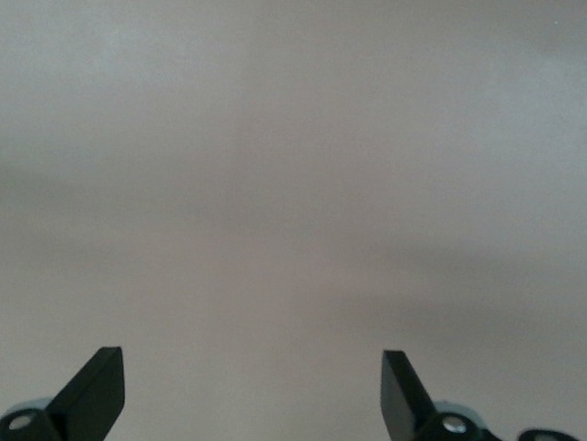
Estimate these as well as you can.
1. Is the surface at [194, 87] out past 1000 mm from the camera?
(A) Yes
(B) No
B
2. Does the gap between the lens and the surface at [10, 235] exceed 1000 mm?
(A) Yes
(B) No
B
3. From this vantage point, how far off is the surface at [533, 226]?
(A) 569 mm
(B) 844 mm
A
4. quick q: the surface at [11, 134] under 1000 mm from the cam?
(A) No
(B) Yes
B
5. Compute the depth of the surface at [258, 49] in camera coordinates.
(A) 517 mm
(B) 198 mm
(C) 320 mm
A
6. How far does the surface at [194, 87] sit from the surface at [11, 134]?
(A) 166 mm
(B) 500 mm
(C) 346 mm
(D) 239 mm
D
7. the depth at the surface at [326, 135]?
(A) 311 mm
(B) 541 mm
B
